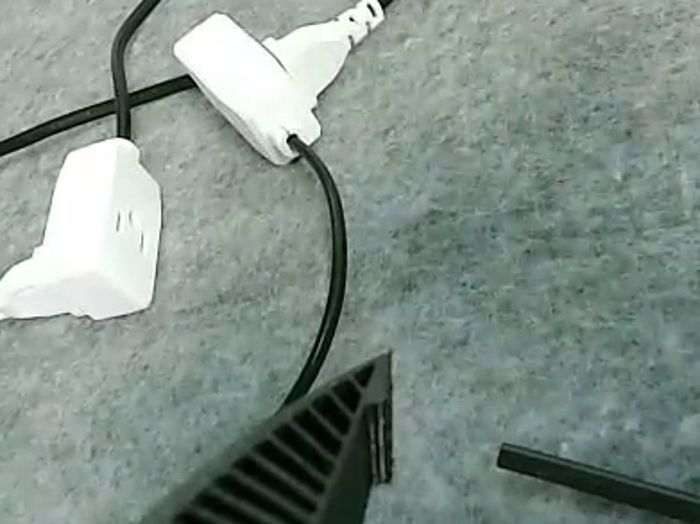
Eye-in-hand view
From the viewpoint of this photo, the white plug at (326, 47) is 247 mm away.
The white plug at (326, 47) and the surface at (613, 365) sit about 132 mm from each other.
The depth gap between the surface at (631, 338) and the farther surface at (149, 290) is 71 mm.
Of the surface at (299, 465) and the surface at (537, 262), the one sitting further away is the surface at (537, 262).
